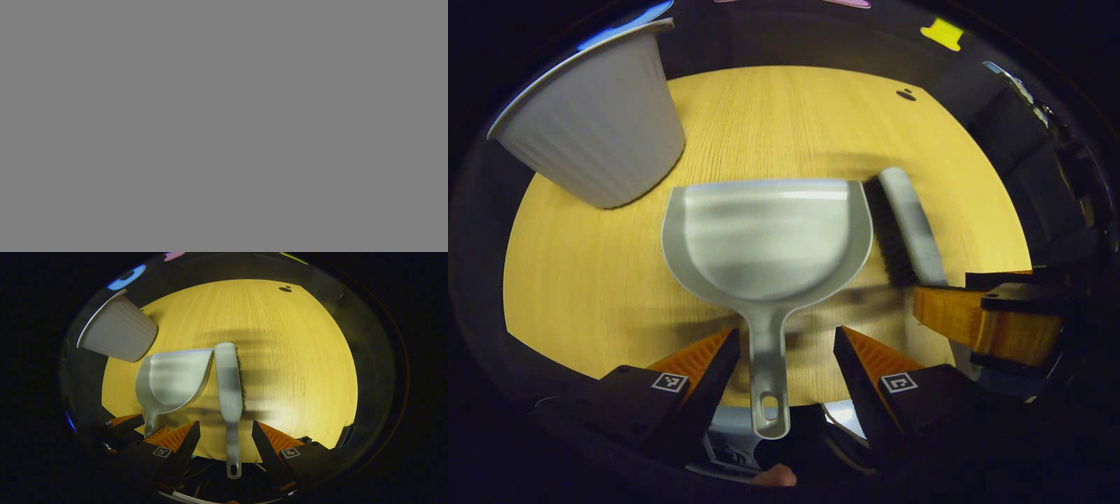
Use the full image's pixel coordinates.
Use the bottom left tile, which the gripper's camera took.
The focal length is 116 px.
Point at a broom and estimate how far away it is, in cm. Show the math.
Position in the image: (229, 388)
Opposite edges: (220, 411), (242, 409)
Apparent size = √((242 − 220)² + (411 − 409)²) = 22 px
Real size ≈ 3.2 cm
Depth = focal length × real size / apparent size = 116 × 3.2 / 22 = 16.9 cm
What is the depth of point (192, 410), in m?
0.22
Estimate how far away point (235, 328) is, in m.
0.21
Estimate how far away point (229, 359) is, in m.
0.18
